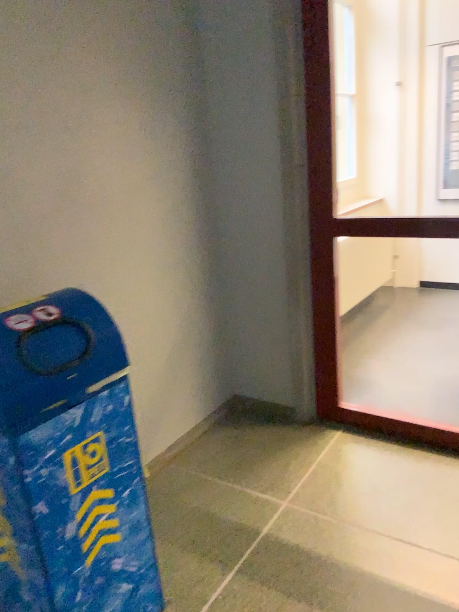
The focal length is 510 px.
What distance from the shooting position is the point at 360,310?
175 inches

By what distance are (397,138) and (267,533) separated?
3.82 meters

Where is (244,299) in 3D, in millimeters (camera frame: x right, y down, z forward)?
(83, -2, 2756)

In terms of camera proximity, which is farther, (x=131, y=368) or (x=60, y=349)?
(x=131, y=368)

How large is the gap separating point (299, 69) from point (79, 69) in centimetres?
95

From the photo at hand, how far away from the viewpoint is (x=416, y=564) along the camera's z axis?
1785mm

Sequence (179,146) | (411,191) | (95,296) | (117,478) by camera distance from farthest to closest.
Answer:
(411,191)
(179,146)
(95,296)
(117,478)

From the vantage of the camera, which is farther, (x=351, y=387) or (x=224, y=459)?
(x=351, y=387)

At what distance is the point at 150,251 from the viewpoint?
235 centimetres

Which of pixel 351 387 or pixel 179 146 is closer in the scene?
pixel 179 146

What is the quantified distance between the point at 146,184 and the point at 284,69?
0.81 m

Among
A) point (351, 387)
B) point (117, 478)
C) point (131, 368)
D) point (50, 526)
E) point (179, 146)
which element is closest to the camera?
point (50, 526)

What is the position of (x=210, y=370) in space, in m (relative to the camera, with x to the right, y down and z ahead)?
(-0.10, 0.40, 2.84)

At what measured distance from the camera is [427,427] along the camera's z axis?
2.48m

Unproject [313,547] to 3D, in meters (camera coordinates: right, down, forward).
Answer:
(0.32, 0.92, 1.90)

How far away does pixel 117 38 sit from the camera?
6.72 feet

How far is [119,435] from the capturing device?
4.81 feet

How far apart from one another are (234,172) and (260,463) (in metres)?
1.44

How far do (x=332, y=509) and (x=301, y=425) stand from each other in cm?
68

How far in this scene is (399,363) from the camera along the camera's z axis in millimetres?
3393

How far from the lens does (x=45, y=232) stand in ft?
6.07

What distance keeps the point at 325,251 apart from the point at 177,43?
1.20 m

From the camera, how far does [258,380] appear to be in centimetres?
286
